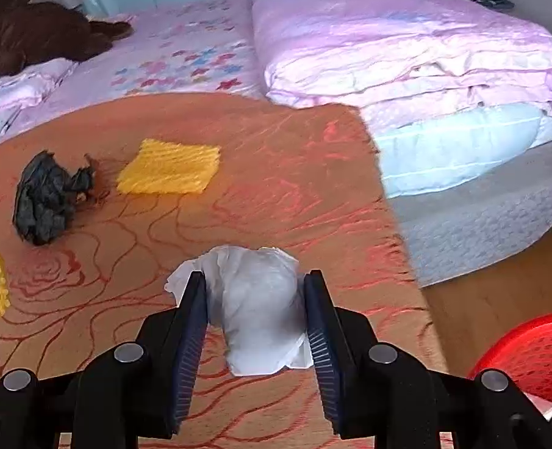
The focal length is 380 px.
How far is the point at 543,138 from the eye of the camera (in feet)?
2.580

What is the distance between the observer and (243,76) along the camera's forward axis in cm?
86.5

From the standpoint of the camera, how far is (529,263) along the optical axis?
2.905 feet

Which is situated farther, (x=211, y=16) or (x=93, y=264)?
(x=211, y=16)

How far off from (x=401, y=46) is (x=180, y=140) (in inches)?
20.34

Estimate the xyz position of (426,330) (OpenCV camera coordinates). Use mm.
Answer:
(86, 61, 197)

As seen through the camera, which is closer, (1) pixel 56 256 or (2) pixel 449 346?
(1) pixel 56 256

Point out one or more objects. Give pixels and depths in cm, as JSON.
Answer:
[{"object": "crumpled white tissue wad", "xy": [260, 310], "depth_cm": 11.0}]

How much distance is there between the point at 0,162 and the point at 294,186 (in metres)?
0.387

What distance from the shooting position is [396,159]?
2.411ft

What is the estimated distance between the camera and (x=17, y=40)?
1110 millimetres

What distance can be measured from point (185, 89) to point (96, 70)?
538mm

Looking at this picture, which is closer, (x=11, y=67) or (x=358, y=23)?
(x=358, y=23)

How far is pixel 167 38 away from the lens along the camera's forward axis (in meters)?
1.318

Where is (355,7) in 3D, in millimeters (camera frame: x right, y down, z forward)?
(218, -564, 854)

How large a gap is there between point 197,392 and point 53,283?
0.143 m

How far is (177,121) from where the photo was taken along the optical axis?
43.0 cm

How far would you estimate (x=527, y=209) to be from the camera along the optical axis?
770mm
